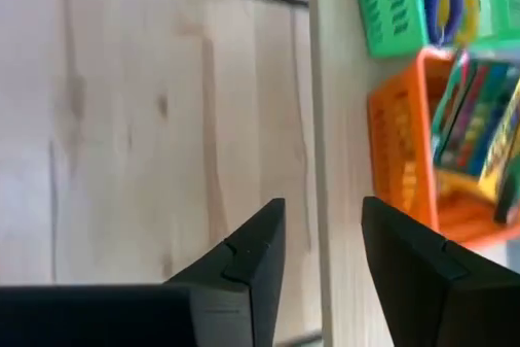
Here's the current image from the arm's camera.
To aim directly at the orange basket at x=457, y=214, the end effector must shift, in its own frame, down.
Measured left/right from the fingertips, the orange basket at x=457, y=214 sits 85 mm right.
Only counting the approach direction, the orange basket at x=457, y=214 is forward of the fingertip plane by 82 mm.
